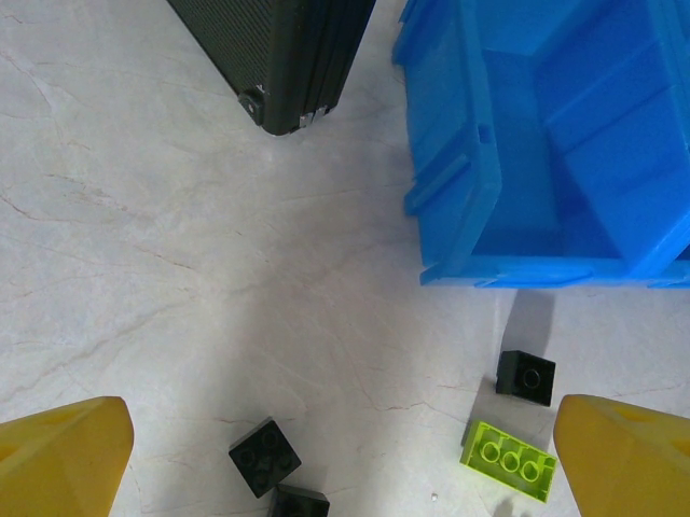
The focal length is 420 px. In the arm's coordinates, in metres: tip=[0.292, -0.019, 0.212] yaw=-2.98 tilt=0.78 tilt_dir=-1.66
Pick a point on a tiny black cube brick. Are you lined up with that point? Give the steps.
Tiny black cube brick: at (264, 458)
Going straight down, the gripper lands at: (268, 399)
Error right in the image ≈ -0.002 m
Error up in the image ≈ -0.033 m
Image right, in the arm's axes = (cos(yaw), sin(yaw)) = (cos(-2.98), sin(-2.98)) = (-0.987, -0.161)
Image up, in the arm's axes = (-sin(yaw), cos(yaw)) = (0.161, -0.987)
Move = error right * image right + error up * image up = -0.002 * (-0.987, -0.161) + (-0.033) * (0.161, -0.987) = (-0.003, 0.033) m
New position = tip + move = (0.292, -0.019) + (-0.003, 0.033) = (0.289, 0.014) m
Length of the move = sqrt((-0.003)^2 + 0.033^2) = 0.033 m
Lined up (within 0.02 m)? 0.033 >= 0.02, so no
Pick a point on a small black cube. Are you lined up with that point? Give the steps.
Small black cube: at (291, 501)
Going straight down, the gripper lands at: (268, 399)
Error right in the image ≈ 0.013 m
Error up in the image ≈ -0.056 m
Image right, in the arm's axes = (cos(yaw), sin(yaw)) = (cos(-2.98), sin(-2.98)) = (-0.987, -0.161)
Image up, in the arm's axes = (-sin(yaw), cos(yaw)) = (0.161, -0.987)
Move = error right * image right + error up * image up = 0.013 * (-0.987, -0.161) + (-0.056) * (0.161, -0.987) = (-0.022, 0.053) m
New position = tip + move = (0.292, -0.019) + (-0.022, 0.053) = (0.270, 0.034) m
Length of the move = sqrt((-0.022)^2 + 0.053^2) = 0.057 m
Lined up (within 0.02 m)? 0.057 >= 0.02, so no
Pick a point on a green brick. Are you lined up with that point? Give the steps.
Green brick: at (494, 452)
Going straight down, the gripper lands at: (268, 399)
Error right in the image ≈ 0.153 m
Error up in the image ≈ -0.036 m
Image right, in the arm's axes = (cos(yaw), sin(yaw)) = (cos(-2.98), sin(-2.98)) = (-0.987, -0.161)
Image up, in the arm's axes = (-sin(yaw), cos(yaw)) = (0.161, -0.987)
Move = error right * image right + error up * image up = 0.153 * (-0.987, -0.161) + (-0.036) * (0.161, -0.987) = (-0.157, 0.011) m
New position = tip + move = (0.292, -0.019) + (-0.157, 0.011) = (0.135, -0.008) m
Length of the move = sqrt((-0.157)^2 + 0.011^2) = 0.157 m
Lined up (within 0.02 m)? 0.157 >= 0.02, so no
